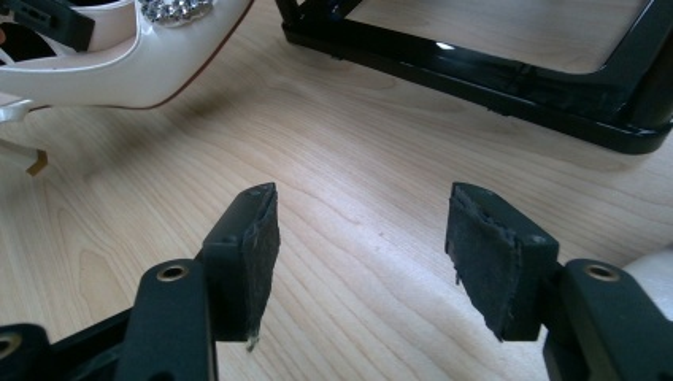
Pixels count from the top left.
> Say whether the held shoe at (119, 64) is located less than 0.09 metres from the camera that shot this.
Nope.
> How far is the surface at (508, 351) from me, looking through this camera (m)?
Depth: 0.135 metres.
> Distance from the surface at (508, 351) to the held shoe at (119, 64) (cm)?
Roughly 25.4 centimetres in a straight line.
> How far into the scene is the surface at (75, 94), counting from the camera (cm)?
That's 21.4 centimetres.
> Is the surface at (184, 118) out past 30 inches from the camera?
Nope.
